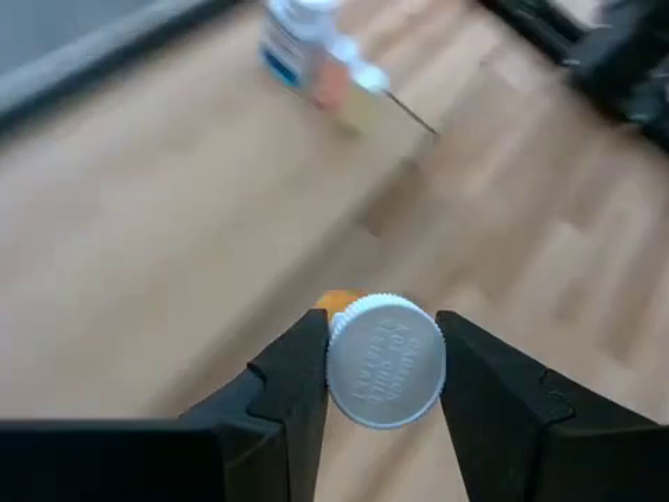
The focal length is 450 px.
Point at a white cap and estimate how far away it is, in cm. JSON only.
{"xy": [388, 342], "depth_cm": 9.2}
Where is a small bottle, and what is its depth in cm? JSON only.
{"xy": [297, 36], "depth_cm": 34.7}
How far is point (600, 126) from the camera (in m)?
0.568
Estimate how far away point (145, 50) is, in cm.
40.9
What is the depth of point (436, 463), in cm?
37.2
